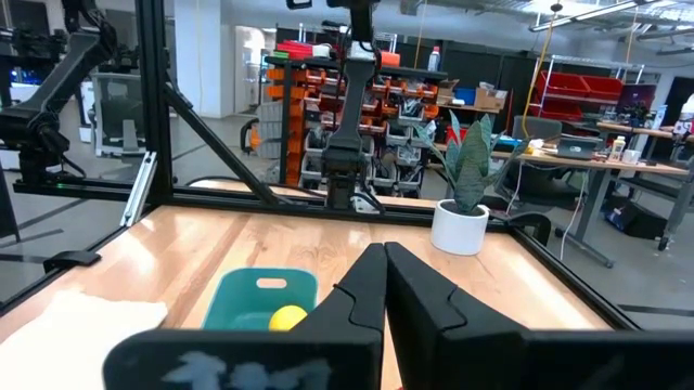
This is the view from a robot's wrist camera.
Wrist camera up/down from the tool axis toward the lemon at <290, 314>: Down.
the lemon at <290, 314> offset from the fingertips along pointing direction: 7.7 in.
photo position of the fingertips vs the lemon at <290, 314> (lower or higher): Higher.
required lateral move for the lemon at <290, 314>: Left.
